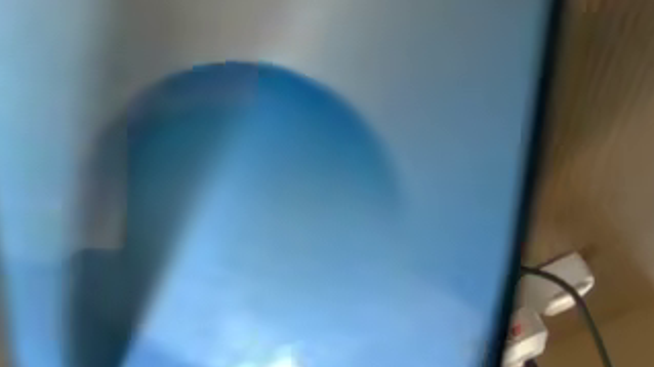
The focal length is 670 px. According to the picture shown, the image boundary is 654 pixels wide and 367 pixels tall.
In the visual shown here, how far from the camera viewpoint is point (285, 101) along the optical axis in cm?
23.0

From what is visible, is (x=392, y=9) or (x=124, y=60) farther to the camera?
(x=392, y=9)

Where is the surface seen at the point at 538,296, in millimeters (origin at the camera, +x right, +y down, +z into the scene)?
(165, 90, 536)

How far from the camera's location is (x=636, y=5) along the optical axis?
10.82 inches

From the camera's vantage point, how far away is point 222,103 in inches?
8.56

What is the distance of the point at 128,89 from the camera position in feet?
0.634

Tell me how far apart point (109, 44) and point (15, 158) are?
51 millimetres

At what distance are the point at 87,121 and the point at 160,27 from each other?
3.9cm

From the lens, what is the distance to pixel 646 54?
12.34 inches

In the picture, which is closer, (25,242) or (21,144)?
(21,144)

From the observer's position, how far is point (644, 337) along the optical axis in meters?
0.927

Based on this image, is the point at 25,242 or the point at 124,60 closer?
the point at 124,60

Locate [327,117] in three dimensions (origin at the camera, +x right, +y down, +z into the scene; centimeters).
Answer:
(-0.1, -2.3, 24.7)

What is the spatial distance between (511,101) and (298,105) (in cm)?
10.5

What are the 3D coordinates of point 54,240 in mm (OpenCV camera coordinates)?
(-100, 21, 234)

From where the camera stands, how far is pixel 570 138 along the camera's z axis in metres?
0.358

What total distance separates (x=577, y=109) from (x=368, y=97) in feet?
0.442

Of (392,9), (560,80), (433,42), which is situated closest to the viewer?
(392,9)

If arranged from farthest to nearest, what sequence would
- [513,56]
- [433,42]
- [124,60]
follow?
[513,56]
[433,42]
[124,60]

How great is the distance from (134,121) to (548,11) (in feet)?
0.494

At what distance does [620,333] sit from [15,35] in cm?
94.2

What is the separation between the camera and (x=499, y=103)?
11.38 inches

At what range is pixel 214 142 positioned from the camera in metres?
0.231
